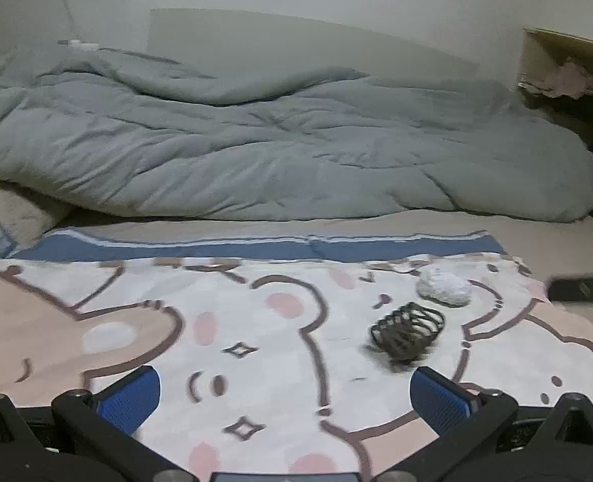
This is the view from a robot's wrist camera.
Operator: Can you measure the bear-print cloth at pixel (266, 332) to the white crumpled ball at pixel (444, 288) in m? Format: JSON
Robot: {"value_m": 0.268}
Operator: What's the z-distance of the white crumpled ball at pixel (444, 288) from the camera in m? Format: JSON
Robot: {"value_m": 0.520}
Operator: Distance from point (46, 37) to the rumpled grey duvet at pixel (266, 144) in m? Format: JSON
Robot: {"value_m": 0.820}
Operator: Tell me: point (140, 152) or the rumpled grey duvet at pixel (266, 144), which is nearer the camera? Format: JSON
Robot: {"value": "point (140, 152)"}
Operator: Tell me the distance between the camera and the bear-print cloth at pixel (266, 332). (Unit: m) Format: JSON
Robot: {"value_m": 0.429}
